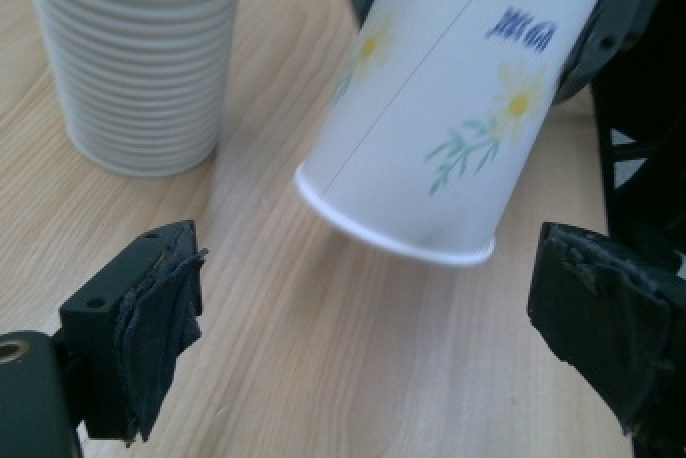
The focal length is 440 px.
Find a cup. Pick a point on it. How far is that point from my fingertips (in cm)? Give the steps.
Where the fingertips would meet: pixel (358, 269), depth ≈ 11.4 cm
Cup: pixel (137, 53), depth ≈ 14.9 cm
Ahead = object depth - fingertip depth = 14.9 - 11.4 = 3.5 cm
Right of the fingertips ≈ -7.3 cm
Down from the fingertips ≈ -7.2 cm
Distance = √(ahead² + right² + down²) = √(3.5² + (-7.3)² + (-7.2)²) = 10.8 cm
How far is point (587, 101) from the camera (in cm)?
37.2
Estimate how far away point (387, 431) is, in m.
0.174
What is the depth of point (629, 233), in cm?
35.6
